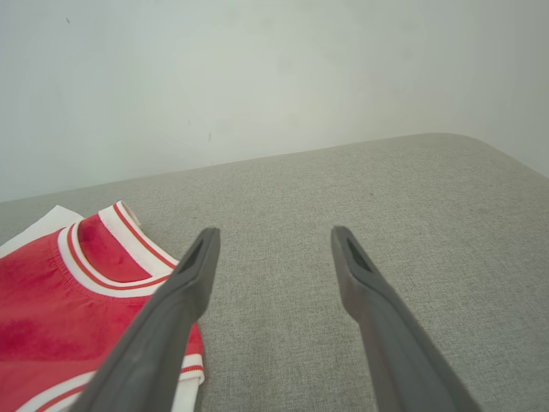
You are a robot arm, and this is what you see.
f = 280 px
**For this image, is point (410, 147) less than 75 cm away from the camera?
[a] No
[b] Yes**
b

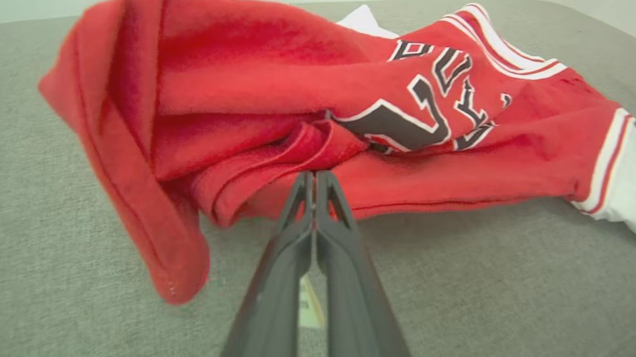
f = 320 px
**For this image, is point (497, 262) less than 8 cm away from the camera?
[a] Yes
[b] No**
b

